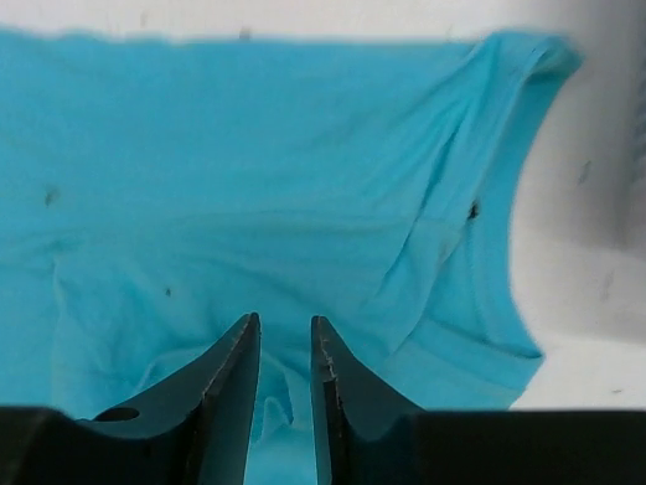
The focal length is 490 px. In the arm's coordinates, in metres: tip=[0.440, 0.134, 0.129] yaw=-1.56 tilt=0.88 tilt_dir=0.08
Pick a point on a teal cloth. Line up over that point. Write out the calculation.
Teal cloth: pixel (114, 199)
Going straight down, the gripper lands at: (308, 303)
Offset right in the image ≈ -0.103 m
Offset up in the image ≈ 0.053 m
Image right, in the arm's axes = (cos(yaw), sin(yaw)) = (cos(-1.56), sin(-1.56)) = (0.011, -1.000)
Image up, in the arm's axes = (-sin(yaw), cos(yaw)) = (1.000, 0.011)
Move = offset right × image right + offset up × image up = -0.103 × (0.011, -1.000) + 0.053 × (1.000, 0.011) = (0.052, 0.104) m
Target = tip + move = (0.440, 0.134) + (0.052, 0.104) = (0.492, 0.238) m
Distance to move = √(0.052² + 0.104²) = 0.116 m
Lined up already (within 0.02 m)? 0.116 ≥ 0.02, so no
